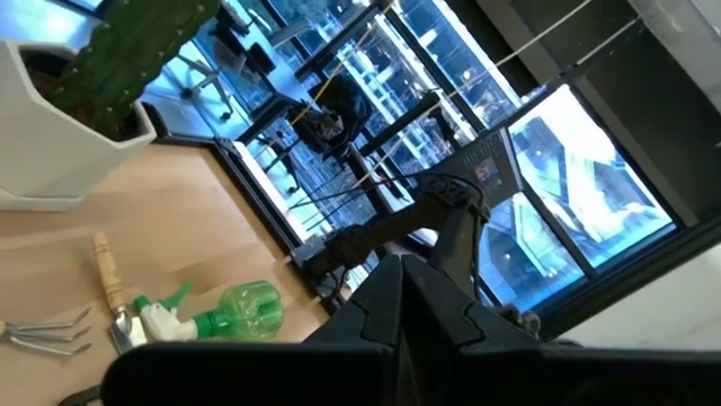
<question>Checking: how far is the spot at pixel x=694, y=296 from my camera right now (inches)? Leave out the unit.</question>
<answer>101.1</answer>
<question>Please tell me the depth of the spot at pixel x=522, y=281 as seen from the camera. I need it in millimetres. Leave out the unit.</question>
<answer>3331</answer>
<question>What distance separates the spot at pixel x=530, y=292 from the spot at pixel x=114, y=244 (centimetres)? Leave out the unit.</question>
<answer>347.7</answer>
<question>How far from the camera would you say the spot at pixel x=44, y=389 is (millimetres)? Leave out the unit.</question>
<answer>312</answer>
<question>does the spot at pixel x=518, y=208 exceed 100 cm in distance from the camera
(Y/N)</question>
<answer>Y</answer>
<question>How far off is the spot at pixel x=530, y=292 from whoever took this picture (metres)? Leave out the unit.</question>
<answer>3.319</answer>
